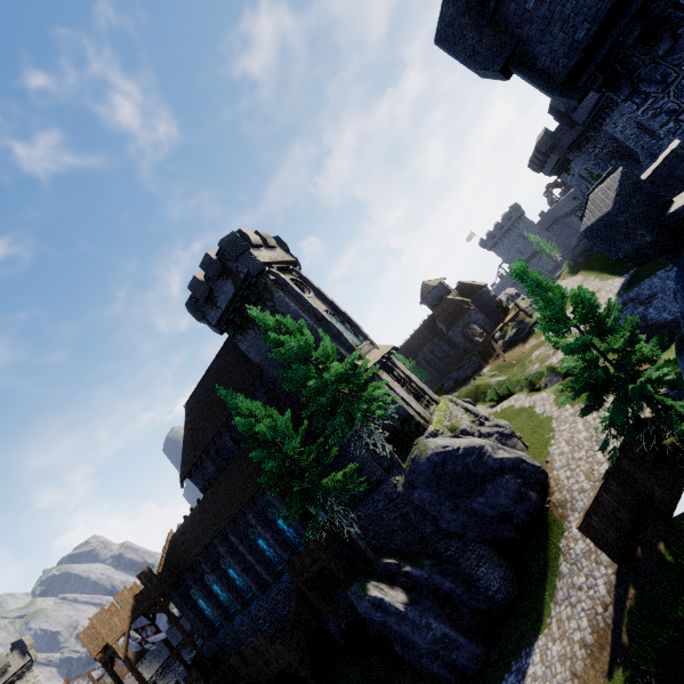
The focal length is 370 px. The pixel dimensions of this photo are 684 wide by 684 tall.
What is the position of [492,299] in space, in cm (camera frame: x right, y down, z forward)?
(2464, -699, 6041)

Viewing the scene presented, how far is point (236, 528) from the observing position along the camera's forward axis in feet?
96.3

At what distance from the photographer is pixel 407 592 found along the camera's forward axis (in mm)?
19990

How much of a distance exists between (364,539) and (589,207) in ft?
72.9

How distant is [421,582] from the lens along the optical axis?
20.2 meters

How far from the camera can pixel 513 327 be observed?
53.7 m

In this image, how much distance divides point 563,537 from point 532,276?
12377 mm

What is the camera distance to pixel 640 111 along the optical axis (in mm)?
7916

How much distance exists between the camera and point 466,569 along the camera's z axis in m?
20.4

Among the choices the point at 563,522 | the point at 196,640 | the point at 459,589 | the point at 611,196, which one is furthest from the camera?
the point at 196,640

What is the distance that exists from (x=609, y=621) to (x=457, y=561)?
777 cm

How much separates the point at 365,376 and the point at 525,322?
41.9 m

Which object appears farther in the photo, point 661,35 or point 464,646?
point 464,646

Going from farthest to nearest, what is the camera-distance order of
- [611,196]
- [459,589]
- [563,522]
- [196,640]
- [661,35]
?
1. [196,640]
2. [459,589]
3. [563,522]
4. [611,196]
5. [661,35]

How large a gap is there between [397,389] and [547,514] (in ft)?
35.8

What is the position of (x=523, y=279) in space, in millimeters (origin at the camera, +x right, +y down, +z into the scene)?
(8151, -2846, 16589)

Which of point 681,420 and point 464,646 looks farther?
point 464,646

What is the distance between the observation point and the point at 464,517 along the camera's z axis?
765 inches

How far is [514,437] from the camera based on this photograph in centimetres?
2364

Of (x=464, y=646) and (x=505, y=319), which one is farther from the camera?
(x=505, y=319)

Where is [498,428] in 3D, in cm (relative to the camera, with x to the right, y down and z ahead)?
(1006, 558, 2398)

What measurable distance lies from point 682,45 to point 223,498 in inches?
1322

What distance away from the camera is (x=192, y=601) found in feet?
110
